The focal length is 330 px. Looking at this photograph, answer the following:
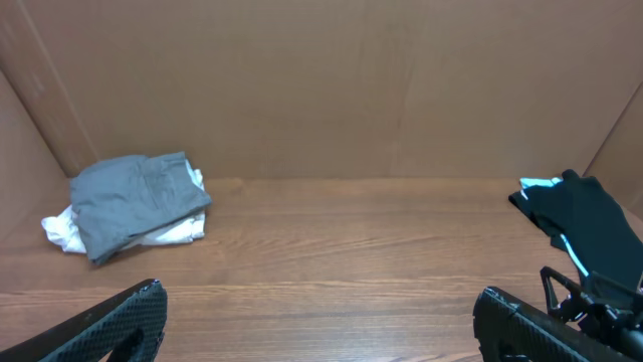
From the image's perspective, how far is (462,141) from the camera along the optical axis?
944mm

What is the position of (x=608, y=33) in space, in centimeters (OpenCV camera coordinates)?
(69.6, -36.1, 78.8)

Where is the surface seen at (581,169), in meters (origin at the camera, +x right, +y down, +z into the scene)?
(0.844, -0.041, 1.054)

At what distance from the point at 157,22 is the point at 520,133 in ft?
3.223

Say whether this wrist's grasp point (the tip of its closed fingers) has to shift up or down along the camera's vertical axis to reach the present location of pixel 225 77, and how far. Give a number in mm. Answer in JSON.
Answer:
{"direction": "up", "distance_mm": 279}

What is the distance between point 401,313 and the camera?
2.063 ft

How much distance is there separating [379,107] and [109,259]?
2.374 ft

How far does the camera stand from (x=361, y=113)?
0.858m

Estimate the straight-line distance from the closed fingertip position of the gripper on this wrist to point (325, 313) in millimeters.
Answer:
569

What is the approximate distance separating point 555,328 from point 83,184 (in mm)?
912

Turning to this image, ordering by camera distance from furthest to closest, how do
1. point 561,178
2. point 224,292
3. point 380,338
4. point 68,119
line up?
point 561,178
point 68,119
point 224,292
point 380,338

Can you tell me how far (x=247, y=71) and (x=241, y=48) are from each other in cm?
5.3

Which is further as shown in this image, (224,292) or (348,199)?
(348,199)

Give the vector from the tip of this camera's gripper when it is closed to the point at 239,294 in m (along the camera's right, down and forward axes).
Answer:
(-0.163, 0.188, 0.549)

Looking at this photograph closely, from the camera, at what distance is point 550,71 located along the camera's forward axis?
835 millimetres

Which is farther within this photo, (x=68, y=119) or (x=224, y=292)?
(x=68, y=119)

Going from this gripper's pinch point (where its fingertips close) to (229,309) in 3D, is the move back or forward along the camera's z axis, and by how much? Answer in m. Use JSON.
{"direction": "forward", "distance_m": 0.521}

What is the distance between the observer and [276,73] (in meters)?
0.774

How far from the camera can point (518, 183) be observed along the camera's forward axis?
101.5 centimetres

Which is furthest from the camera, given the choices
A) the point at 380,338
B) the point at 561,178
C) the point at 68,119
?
the point at 561,178

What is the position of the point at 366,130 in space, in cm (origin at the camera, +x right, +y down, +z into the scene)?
(11.9, -14.1, 89.3)

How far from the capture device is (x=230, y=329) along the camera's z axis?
1.915 ft

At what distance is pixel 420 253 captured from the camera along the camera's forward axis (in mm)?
758

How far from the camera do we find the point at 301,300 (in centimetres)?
64.1

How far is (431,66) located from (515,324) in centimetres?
81.9

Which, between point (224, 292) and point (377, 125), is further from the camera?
point (377, 125)

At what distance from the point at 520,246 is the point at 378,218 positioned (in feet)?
1.150
